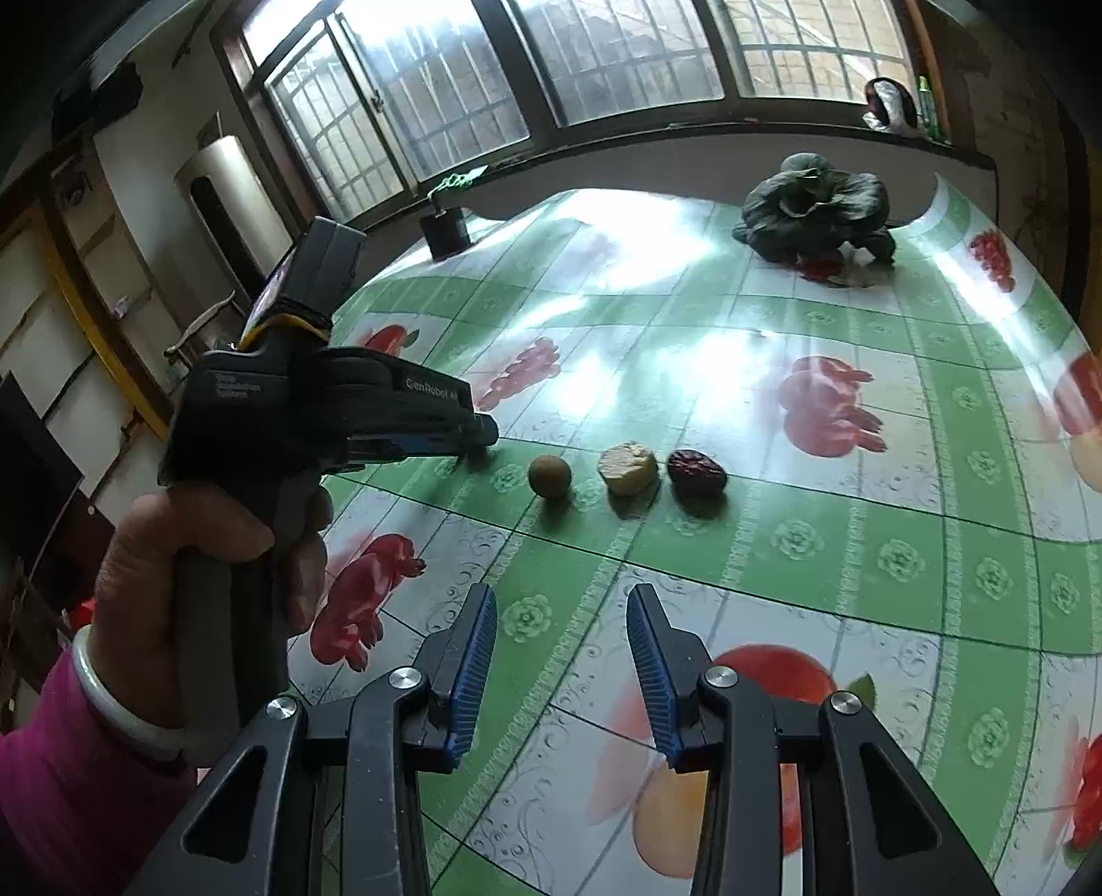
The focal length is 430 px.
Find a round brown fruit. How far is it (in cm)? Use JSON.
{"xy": [549, 474], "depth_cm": 20.5}
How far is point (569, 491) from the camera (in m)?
0.219
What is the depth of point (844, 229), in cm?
27.4
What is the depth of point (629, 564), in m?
0.180
